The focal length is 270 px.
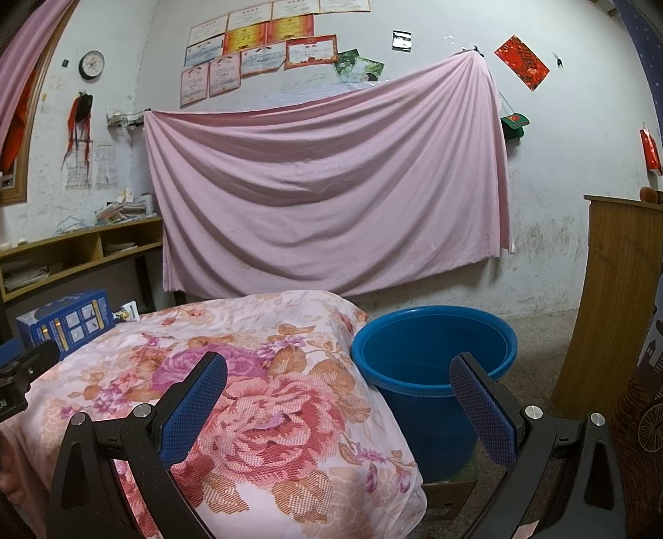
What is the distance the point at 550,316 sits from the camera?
1.206m

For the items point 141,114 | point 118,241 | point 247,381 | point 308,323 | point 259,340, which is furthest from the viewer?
point 141,114

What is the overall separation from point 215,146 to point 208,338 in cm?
115.9

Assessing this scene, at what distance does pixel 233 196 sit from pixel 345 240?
1.923ft

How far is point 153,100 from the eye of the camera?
1150mm

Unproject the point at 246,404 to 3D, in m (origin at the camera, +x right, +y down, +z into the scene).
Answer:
(-0.073, 0.114, 0.200)

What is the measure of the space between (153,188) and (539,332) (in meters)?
2.284

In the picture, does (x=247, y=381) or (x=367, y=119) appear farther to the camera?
(x=367, y=119)

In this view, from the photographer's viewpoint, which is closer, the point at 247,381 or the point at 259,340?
the point at 247,381

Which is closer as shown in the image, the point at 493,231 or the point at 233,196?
the point at 493,231

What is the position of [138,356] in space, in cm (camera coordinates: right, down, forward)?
(-25.3, 11.1, 27.0)

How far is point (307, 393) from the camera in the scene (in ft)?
0.726

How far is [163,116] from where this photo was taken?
1095 millimetres

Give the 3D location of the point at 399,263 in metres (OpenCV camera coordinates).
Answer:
(0.312, -0.030, 1.196)

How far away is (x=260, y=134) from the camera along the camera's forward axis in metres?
1.120

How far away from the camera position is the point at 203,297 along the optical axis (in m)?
1.284

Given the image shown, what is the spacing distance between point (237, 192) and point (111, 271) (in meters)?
0.888

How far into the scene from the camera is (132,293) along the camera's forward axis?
4.307 ft

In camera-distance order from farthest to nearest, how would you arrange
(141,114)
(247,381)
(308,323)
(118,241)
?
(141,114), (118,241), (308,323), (247,381)

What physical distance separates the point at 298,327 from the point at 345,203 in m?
0.916

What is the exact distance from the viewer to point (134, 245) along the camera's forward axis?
1052 millimetres

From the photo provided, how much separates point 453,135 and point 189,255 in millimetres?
1418

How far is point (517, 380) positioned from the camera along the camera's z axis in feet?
2.656
